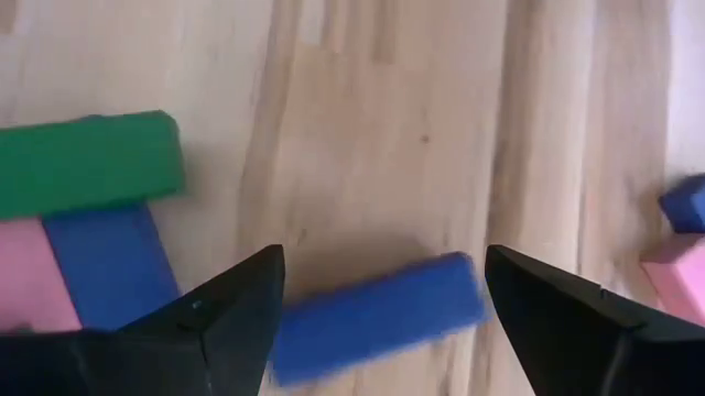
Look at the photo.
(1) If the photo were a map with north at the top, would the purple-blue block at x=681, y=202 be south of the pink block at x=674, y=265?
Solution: No
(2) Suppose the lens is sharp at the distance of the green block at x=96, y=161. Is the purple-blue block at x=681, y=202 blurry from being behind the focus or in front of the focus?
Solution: Behind the focus
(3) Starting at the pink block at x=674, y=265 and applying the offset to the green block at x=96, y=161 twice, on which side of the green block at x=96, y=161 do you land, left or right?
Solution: Left
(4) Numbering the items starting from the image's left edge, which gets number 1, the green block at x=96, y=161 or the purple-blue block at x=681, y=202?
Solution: The green block
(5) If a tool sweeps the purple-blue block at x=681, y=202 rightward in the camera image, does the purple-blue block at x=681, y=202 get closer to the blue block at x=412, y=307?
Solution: No
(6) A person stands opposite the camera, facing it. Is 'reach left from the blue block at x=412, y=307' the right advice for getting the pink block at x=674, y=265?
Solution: Yes
